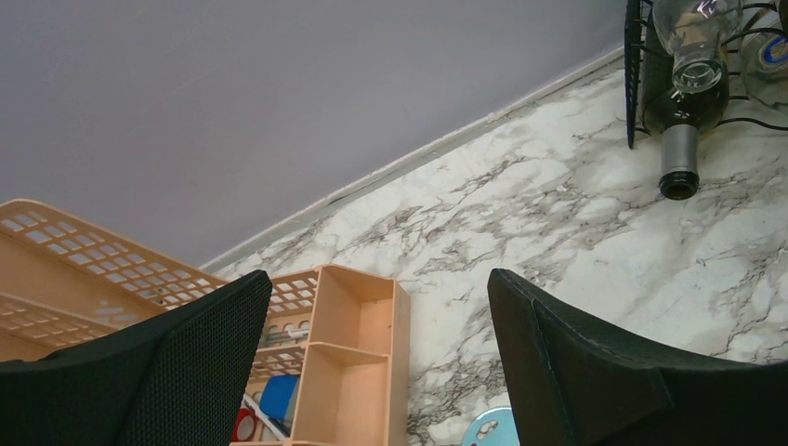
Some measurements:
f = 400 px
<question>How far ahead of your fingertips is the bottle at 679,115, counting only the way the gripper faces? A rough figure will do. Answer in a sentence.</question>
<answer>Ignoring sideways offset, the bottle at 679,115 is ahead of the fingertips along the approach axis by 24 centimetres.</answer>
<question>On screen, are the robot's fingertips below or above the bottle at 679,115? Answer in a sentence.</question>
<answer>The robot's fingertips appear below the bottle at 679,115 in the photo.</answer>
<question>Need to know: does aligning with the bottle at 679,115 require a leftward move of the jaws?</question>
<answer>No.</answer>
